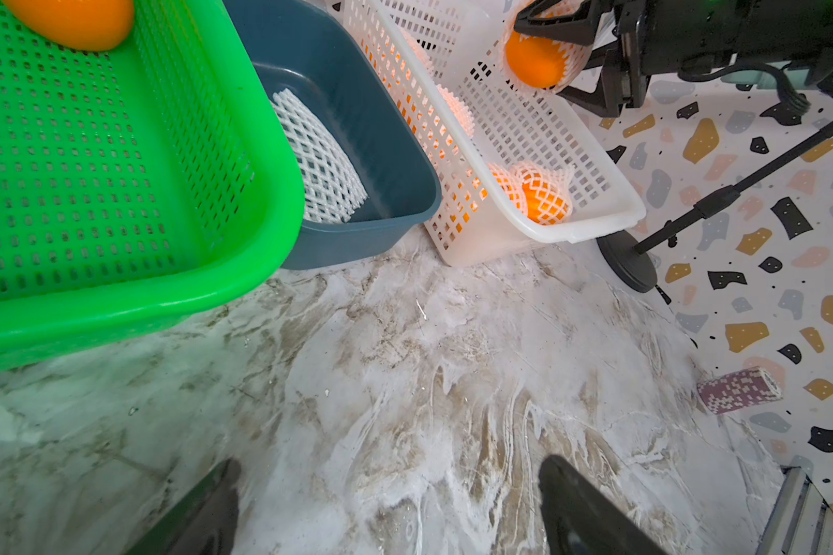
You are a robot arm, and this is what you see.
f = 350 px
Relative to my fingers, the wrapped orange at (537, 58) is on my right.
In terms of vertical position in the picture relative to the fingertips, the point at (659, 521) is further down.
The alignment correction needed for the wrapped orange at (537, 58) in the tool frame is 13.4 centimetres to the right and 11.2 centimetres up.
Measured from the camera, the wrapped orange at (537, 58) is 31.2 centimetres away.
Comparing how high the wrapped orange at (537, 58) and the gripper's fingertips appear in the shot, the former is higher.
